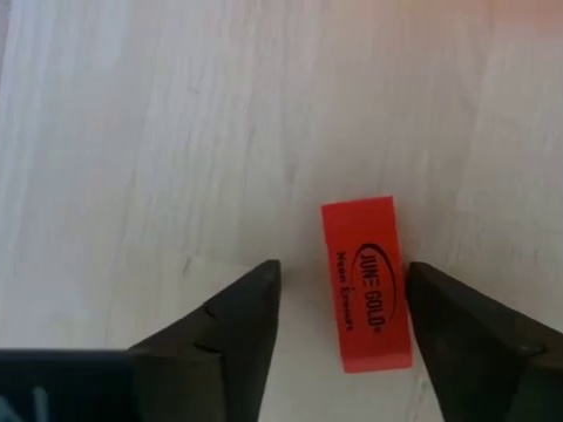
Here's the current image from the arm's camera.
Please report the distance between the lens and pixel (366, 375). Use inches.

4.1 in.

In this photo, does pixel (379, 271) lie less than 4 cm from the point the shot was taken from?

Nope.

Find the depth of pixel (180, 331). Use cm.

6.7 cm.

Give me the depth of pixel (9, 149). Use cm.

11.5 cm.

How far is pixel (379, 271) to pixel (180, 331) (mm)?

51 mm.

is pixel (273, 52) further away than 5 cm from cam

Yep.

